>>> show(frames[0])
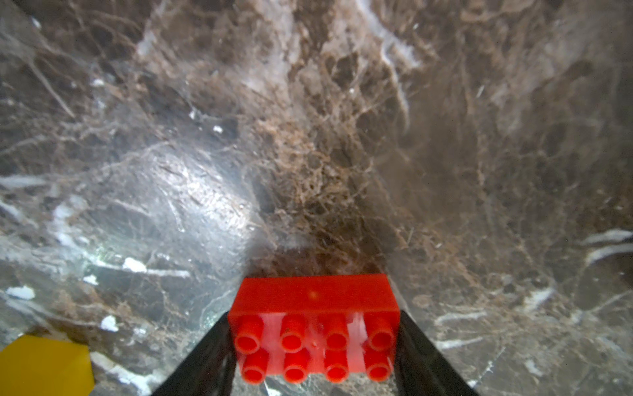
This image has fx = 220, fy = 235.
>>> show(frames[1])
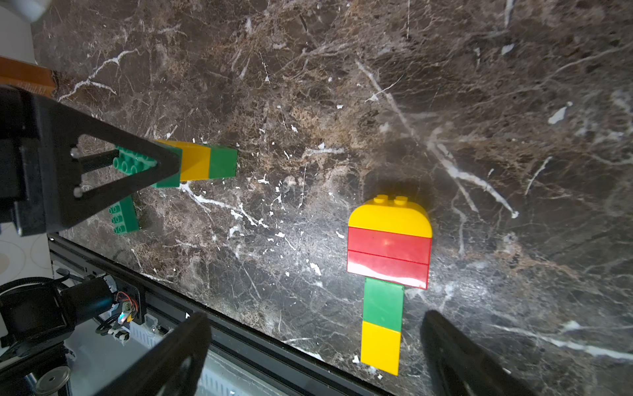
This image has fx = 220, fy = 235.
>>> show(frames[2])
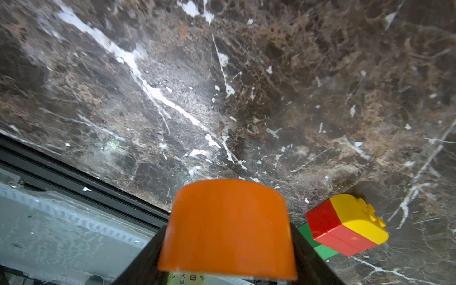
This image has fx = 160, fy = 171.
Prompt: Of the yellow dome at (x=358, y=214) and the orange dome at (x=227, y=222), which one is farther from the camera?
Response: the yellow dome

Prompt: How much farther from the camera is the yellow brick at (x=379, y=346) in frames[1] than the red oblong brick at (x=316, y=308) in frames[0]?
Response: 4 in

